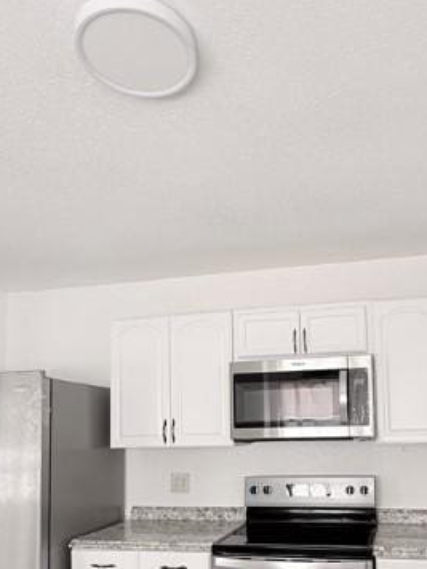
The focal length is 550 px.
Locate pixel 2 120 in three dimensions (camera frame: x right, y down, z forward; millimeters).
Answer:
(-662, -493, 2054)

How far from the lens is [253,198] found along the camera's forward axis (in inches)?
99.4

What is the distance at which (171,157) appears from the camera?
2.20 meters

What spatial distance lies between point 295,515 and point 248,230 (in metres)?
1.58

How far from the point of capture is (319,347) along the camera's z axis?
113 inches

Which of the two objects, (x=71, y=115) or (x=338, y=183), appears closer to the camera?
(x=71, y=115)

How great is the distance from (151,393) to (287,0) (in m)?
2.16

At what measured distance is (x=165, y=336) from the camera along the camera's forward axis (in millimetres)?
3188

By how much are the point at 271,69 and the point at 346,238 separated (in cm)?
139

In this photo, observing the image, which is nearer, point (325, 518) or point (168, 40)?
point (168, 40)

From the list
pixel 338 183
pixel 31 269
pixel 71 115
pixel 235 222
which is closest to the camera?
pixel 71 115

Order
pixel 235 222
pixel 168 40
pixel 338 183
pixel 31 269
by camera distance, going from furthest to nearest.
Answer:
pixel 31 269 > pixel 235 222 > pixel 338 183 > pixel 168 40

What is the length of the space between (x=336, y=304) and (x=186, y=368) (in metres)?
0.90

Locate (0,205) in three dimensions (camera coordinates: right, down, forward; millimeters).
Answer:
(-908, -304, 2695)

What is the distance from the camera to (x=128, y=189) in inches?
97.6

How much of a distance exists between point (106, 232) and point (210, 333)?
0.73 metres

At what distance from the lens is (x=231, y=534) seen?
2663 mm

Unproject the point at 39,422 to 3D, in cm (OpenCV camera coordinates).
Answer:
(-85, 70, 276)

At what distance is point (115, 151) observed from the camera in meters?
2.18

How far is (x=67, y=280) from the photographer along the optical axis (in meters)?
3.79

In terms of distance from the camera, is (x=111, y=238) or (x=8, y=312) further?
(x=8, y=312)

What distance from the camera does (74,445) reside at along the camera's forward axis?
9.78 ft

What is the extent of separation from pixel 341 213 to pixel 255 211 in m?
0.40
